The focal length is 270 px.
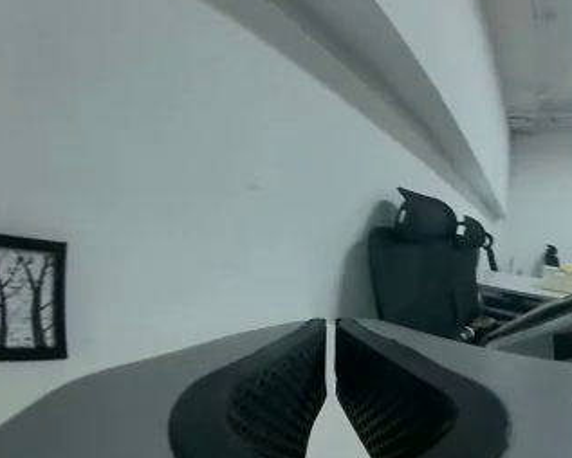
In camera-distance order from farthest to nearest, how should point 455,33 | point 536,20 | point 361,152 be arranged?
point 536,20 → point 455,33 → point 361,152

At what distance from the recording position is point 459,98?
3.057 ft

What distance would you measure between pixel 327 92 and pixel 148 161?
1.488 feet

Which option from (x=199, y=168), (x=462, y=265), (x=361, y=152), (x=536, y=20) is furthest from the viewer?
(x=536, y=20)

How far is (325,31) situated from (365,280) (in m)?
0.748

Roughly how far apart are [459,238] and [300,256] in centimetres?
99.4

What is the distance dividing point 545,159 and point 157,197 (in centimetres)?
492.9

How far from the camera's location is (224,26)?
410 mm

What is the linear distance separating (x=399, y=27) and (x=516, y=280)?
2007mm

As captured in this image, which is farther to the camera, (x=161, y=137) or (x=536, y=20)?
(x=536, y=20)

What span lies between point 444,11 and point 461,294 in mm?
1285

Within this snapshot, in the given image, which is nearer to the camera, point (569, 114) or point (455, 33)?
point (455, 33)

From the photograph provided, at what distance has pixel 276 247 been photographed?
588 mm

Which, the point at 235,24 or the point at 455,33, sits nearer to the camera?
the point at 235,24

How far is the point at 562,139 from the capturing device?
9.039 ft

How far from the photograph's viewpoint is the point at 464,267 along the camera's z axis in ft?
4.056

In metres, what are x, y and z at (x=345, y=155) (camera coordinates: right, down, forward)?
(0.159, -0.197, 0.705)

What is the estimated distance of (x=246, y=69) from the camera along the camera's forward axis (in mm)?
460

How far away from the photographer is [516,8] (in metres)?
1.389

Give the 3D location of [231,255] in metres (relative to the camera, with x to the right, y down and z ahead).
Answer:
(-0.100, 0.049, 0.514)

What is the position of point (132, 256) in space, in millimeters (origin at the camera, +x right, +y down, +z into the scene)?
(-228, 46, 394)

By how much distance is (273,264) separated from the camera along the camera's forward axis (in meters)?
0.587

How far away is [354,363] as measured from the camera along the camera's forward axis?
0.096m
